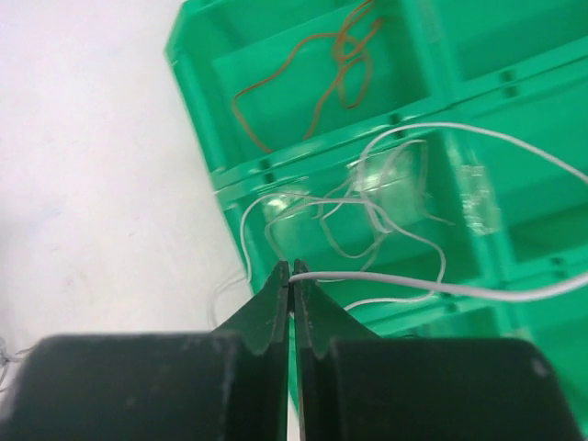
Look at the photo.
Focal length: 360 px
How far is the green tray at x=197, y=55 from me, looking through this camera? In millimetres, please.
The camera is 272 mm from the green tray at x=197, y=55.

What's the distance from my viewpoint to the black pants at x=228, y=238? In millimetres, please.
This photo doesn't show any black pants.

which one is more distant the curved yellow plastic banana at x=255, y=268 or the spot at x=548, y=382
No curved yellow plastic banana in view, so I can't say.

